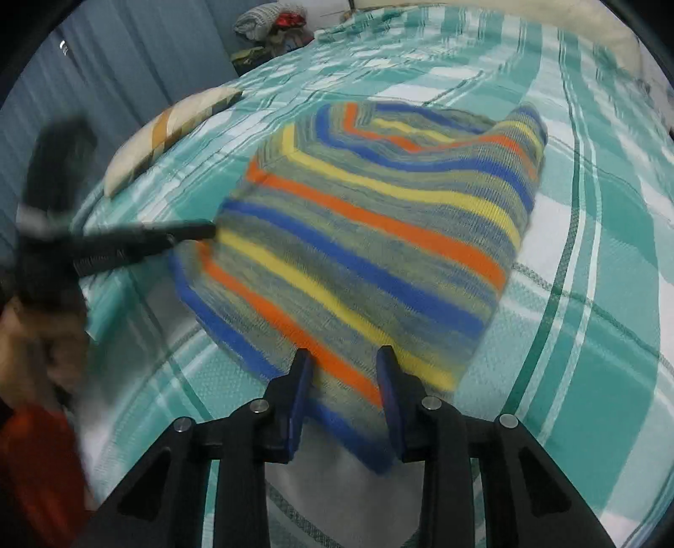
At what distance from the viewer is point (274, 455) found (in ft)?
0.20

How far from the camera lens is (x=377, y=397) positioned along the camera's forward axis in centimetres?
9.8

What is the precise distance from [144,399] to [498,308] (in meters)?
0.21

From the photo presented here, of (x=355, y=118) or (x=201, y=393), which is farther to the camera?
(x=355, y=118)

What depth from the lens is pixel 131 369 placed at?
0.13 m

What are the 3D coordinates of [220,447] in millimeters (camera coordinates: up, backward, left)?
(-49, -62, 37)

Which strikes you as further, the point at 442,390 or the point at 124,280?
the point at 124,280

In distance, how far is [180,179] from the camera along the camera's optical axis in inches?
9.98

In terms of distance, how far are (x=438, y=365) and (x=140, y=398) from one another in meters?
0.18

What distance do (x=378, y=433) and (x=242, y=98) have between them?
2.086ft

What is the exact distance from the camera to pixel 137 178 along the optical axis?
0.37 metres

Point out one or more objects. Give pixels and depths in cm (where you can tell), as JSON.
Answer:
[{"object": "bed", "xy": [597, 304]}, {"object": "pillow", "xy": [168, 126], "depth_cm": 36.7}, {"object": "striped sweater", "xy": [371, 235], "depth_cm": 12.8}]

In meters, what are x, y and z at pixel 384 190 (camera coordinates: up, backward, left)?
(0.059, -0.146, -0.026)

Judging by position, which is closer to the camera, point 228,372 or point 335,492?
point 335,492

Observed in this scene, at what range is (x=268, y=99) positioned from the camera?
0.34m

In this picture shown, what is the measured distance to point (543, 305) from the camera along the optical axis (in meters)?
0.10

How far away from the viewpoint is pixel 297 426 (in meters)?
0.07

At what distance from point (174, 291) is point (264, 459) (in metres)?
0.15
